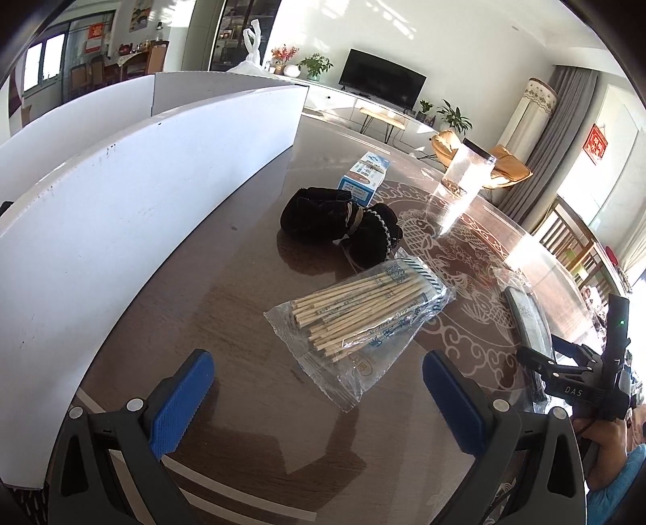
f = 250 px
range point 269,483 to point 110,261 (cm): 14.3
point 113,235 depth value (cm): 9.6
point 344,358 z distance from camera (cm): 15.3
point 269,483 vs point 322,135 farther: point 322,135
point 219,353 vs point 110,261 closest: point 110,261
